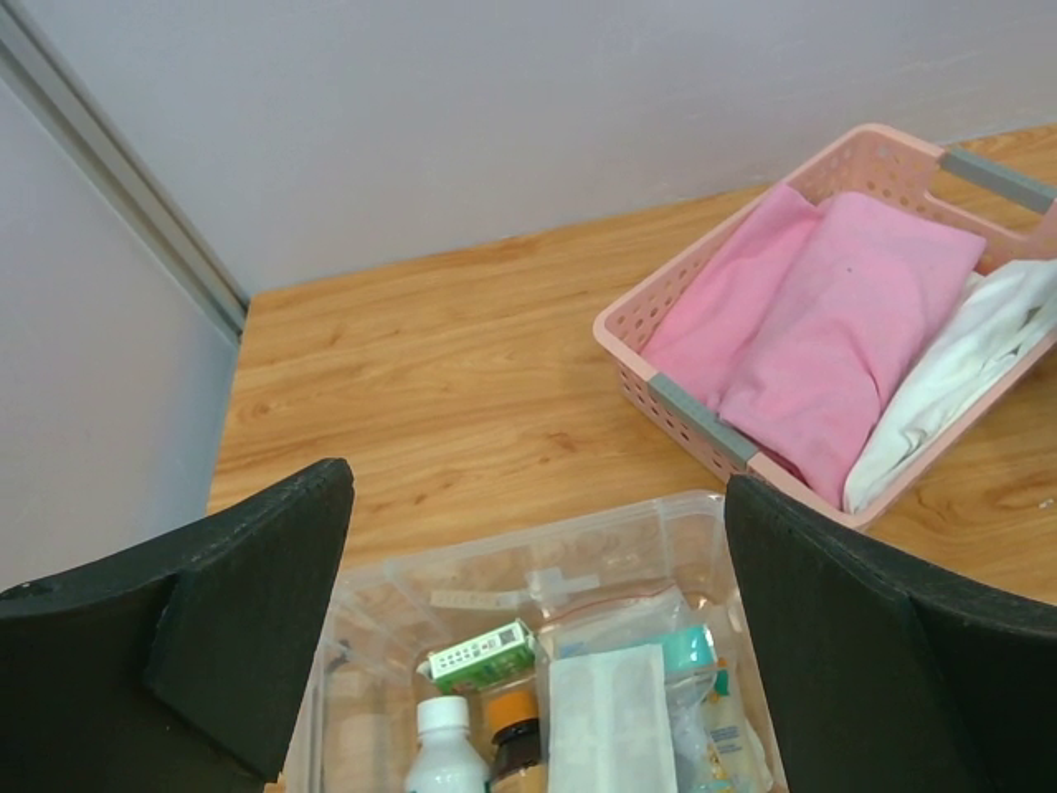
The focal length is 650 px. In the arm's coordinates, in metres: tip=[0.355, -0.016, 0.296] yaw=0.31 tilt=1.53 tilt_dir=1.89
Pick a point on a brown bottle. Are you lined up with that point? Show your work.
Brown bottle: pixel (516, 739)
Where the gripper would land, going straight down: (622, 709)
Offset right in the image ~ -0.059 m
Offset up in the image ~ -0.010 m
Image right, in the arm's axes = (cos(yaw), sin(yaw)) = (cos(0.31), sin(0.31)) = (0.952, 0.305)
Image up, in the arm's axes = (-sin(yaw), cos(yaw)) = (-0.305, 0.952)
Move = offset right * image right + offset up * image up = -0.059 * (0.952, 0.305) + (-0.010) * (-0.305, 0.952) = (-0.053, -0.028) m
Goal = tip + move = (0.355, -0.016) + (-0.053, -0.028) = (0.302, -0.044) m
Length of the move = sqrt((-0.053)**2 + (-0.028)**2) = 0.060 m
Lined up (within 0.02 m)? 0.060 >= 0.02, so no
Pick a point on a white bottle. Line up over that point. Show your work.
White bottle: pixel (450, 767)
Where the gripper would land, going straight down: (622, 709)
Offset right in the image ~ -0.091 m
Offset up in the image ~ -0.024 m
Image right, in the arm's axes = (cos(yaw), sin(yaw)) = (cos(0.31), sin(0.31)) = (0.952, 0.305)
Image up, in the arm's axes = (-sin(yaw), cos(yaw)) = (-0.305, 0.952)
Move = offset right * image right + offset up * image up = -0.091 * (0.952, 0.305) + (-0.024) * (-0.305, 0.952) = (-0.079, -0.051) m
Goal = tip + move = (0.355, -0.016) + (-0.079, -0.051) = (0.276, -0.067) m
Length of the move = sqrt((-0.079)**2 + (-0.051)**2) = 0.094 m
Lined up to begin with (within 0.02 m)? 0.094 >= 0.02, so no
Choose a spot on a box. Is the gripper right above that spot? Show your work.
Box: pixel (413, 607)
Where the gripper would land, going straight down: (622, 709)
Offset right in the image ~ -0.110 m
Offset up in the image ~ 0.049 m
Image right, in the arm's axes = (cos(yaw), sin(yaw)) = (cos(0.31), sin(0.31)) = (0.952, 0.305)
Image up, in the arm's axes = (-sin(yaw), cos(yaw)) = (-0.305, 0.952)
Move = offset right * image right + offset up * image up = -0.110 * (0.952, 0.305) + 0.049 * (-0.305, 0.952) = (-0.120, 0.013) m
Goal = tip + move = (0.355, -0.016) + (-0.120, 0.013) = (0.235, -0.003) m
Length of the move = sqrt((-0.120)**2 + 0.013**2) = 0.121 m
Lined up (within 0.02 m)? 0.121 >= 0.02, so no
